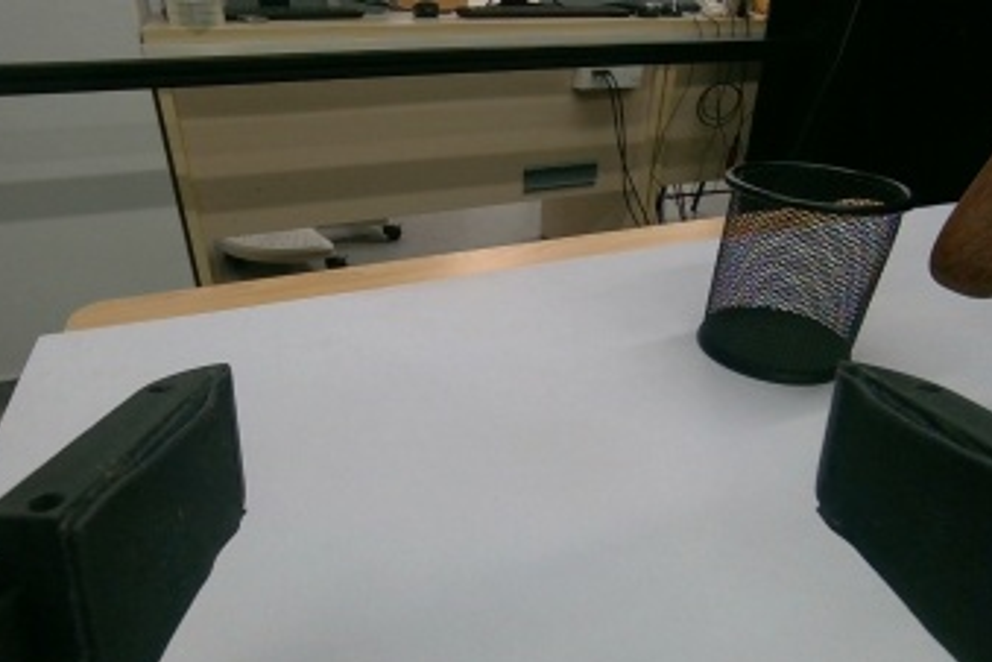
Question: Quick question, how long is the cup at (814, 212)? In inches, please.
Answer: 5.0

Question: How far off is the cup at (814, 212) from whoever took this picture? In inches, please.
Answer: 11.6

